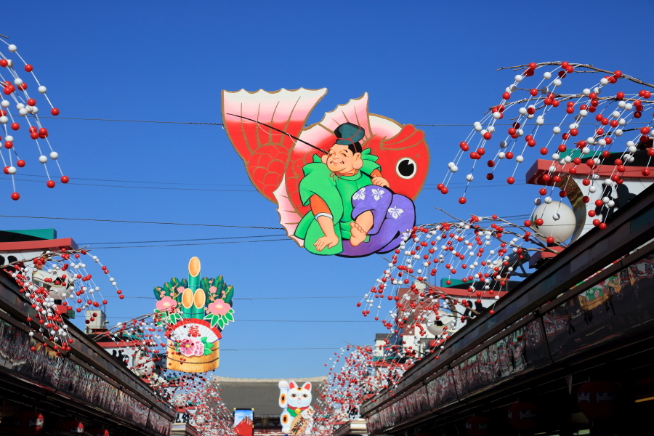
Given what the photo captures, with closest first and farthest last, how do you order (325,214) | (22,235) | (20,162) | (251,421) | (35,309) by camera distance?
(20,162)
(35,309)
(325,214)
(22,235)
(251,421)

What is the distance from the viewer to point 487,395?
11758 mm

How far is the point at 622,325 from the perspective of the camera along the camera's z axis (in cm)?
646

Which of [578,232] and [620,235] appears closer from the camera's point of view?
[620,235]

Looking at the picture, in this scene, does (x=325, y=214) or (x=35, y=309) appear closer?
(x=35, y=309)

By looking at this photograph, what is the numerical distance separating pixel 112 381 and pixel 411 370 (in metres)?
7.91

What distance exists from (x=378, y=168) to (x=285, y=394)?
36848mm

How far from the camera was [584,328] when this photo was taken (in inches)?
286

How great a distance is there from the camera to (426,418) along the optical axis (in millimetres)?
17250

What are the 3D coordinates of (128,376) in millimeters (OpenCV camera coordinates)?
(-5789, 4642, 18984)

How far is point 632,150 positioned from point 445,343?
335 inches

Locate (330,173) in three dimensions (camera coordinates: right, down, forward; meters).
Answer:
(0.09, -1.01, 14.67)

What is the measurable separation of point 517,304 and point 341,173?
6.34 m

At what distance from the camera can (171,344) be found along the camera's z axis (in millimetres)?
26859

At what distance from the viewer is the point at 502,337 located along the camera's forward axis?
9922 mm

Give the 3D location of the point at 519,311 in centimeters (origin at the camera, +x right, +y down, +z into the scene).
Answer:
(270, 131, 912)

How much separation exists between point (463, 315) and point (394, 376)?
1126cm

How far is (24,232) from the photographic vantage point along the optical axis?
83.5 feet

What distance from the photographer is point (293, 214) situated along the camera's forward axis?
14203 millimetres

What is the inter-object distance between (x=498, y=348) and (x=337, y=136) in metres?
6.96

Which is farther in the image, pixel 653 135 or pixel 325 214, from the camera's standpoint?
pixel 325 214

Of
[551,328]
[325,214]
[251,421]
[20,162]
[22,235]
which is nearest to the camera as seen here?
[20,162]

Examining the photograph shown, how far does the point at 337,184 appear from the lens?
14.5m
